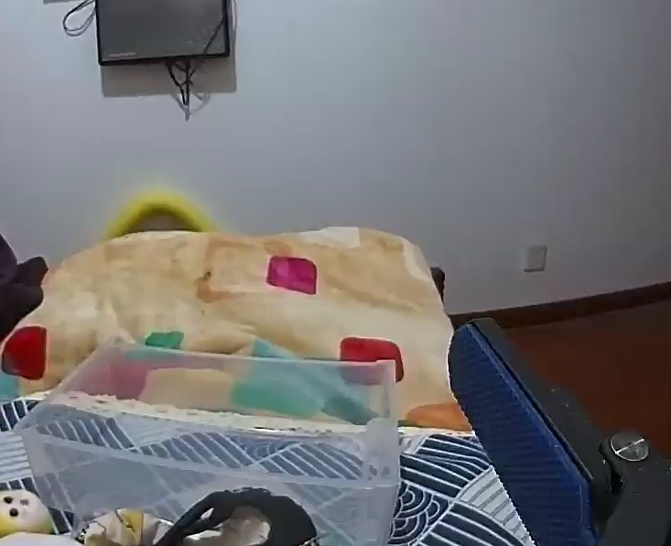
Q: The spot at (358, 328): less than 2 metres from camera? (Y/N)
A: Y
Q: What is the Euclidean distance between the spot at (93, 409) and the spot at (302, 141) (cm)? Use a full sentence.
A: The Euclidean distance from the spot at (93, 409) to the spot at (302, 141) measures 135.2 centimetres.
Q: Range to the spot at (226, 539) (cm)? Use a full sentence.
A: The camera sees the spot at (226, 539) at a depth of 26.1 centimetres.
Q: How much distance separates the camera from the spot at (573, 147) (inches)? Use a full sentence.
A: Seen from the camera, the spot at (573, 147) lies at a depth of 72.4 inches.
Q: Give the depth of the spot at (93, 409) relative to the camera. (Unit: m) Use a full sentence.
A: Seen from the camera, the spot at (93, 409) lies at a depth of 0.445 metres.
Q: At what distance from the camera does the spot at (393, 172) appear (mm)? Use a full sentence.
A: The camera sees the spot at (393, 172) at a depth of 1766 millimetres.
